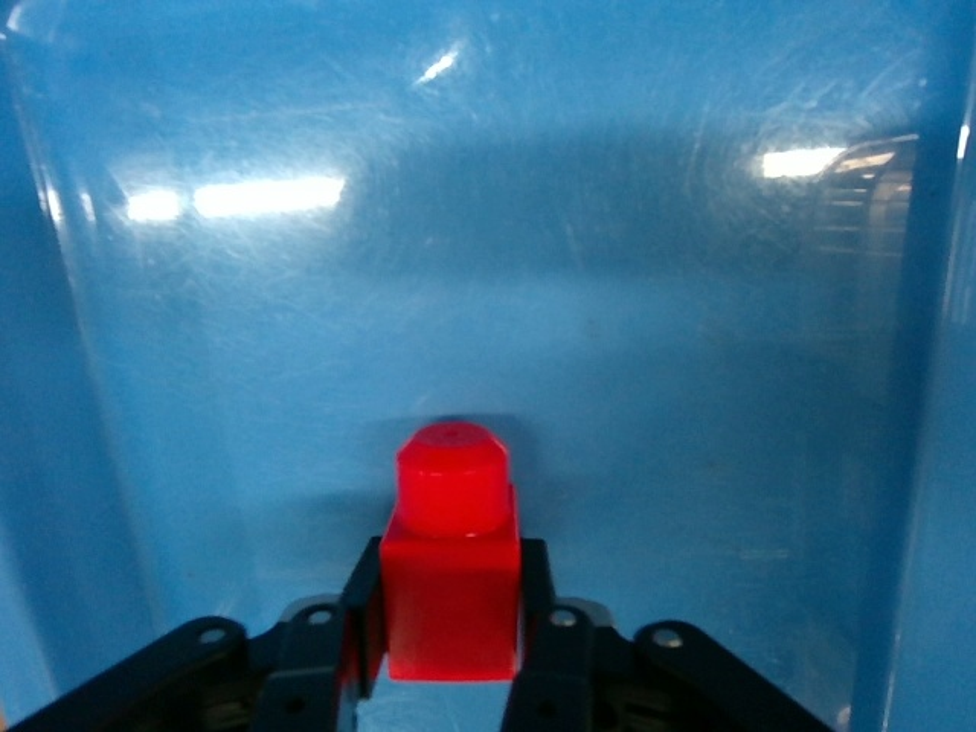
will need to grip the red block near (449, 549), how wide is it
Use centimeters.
Approximately 3 centimeters.
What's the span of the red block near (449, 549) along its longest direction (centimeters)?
Approximately 6 centimeters.
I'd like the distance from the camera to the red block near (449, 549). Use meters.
Approximately 0.13 meters.
